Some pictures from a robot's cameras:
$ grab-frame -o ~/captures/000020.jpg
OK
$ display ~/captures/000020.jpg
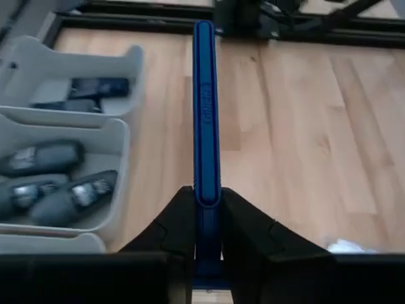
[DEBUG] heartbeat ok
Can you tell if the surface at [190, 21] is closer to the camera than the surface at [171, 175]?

No

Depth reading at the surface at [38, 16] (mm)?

Around 1864 mm

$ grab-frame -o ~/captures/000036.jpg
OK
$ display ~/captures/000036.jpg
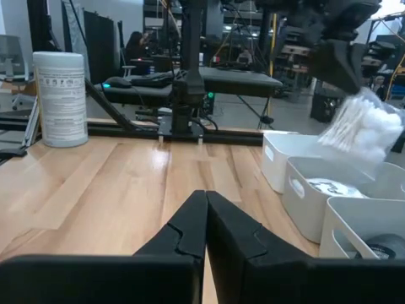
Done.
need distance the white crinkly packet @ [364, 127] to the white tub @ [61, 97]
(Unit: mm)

Around 579 mm

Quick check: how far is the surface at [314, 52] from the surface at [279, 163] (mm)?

Around 186 mm

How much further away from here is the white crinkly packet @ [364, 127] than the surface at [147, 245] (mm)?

Around 344 mm

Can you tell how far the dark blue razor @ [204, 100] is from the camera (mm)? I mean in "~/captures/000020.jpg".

Around 108 mm

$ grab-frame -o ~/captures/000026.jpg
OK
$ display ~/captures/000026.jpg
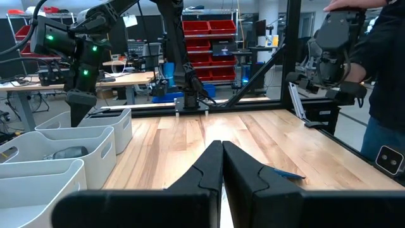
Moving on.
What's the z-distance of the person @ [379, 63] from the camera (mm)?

Around 508 mm

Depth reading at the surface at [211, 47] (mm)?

Around 3697 mm

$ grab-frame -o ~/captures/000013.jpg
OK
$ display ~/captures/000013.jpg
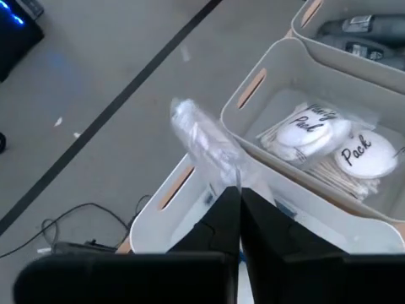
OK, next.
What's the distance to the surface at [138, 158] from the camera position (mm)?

Around 1348 mm

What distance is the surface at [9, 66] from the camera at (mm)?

Around 1837 mm

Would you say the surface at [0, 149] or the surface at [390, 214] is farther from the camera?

The surface at [0, 149]

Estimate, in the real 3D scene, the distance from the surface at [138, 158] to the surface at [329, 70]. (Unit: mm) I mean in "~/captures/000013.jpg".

Around 1146 mm

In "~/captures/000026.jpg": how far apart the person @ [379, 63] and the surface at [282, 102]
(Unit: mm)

Around 314 mm

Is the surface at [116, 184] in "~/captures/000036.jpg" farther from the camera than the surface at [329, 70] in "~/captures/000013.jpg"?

Yes

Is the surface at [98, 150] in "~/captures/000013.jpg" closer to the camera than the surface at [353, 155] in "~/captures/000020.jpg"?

No

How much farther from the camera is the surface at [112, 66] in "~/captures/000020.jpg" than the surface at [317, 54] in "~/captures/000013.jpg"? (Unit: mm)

121 mm

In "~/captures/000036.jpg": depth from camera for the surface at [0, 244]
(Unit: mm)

Around 306 mm

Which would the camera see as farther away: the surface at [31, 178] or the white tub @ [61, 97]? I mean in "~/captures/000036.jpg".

The white tub @ [61, 97]

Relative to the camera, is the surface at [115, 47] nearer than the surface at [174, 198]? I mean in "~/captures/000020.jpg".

No

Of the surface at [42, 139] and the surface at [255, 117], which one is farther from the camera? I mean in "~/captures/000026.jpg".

The surface at [255, 117]

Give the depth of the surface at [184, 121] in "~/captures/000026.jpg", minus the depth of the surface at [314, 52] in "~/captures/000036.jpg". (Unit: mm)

274 mm

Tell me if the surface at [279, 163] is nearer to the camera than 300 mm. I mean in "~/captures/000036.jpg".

No

